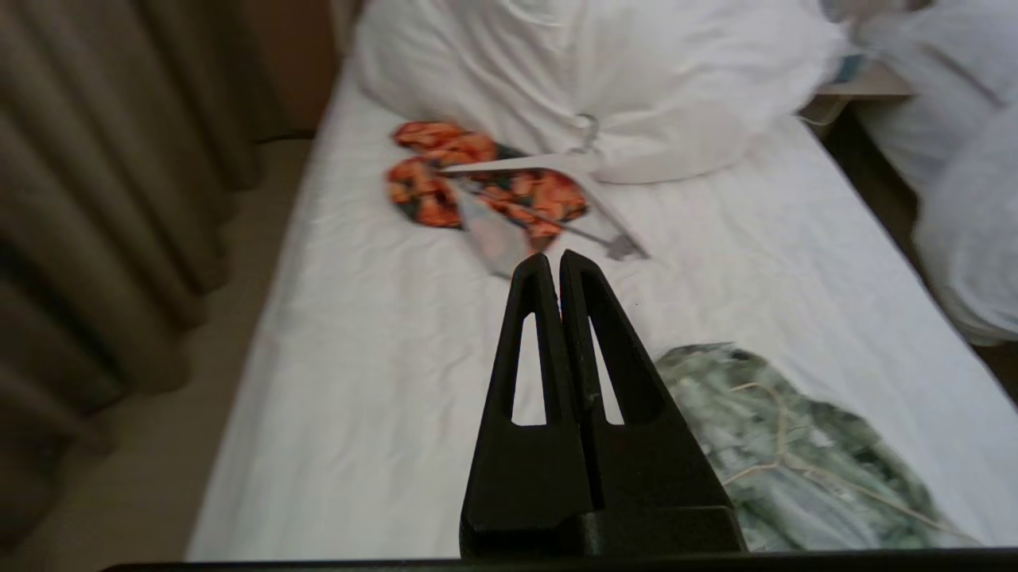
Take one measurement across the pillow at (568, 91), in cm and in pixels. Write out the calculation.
Real span: about 100.9 cm
Endpoints: (367, 91), (813, 91)
Apparent span = 813 - 367 = 446 px
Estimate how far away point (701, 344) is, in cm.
81.1
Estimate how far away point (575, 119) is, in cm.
102.0
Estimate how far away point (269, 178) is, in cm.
207.4
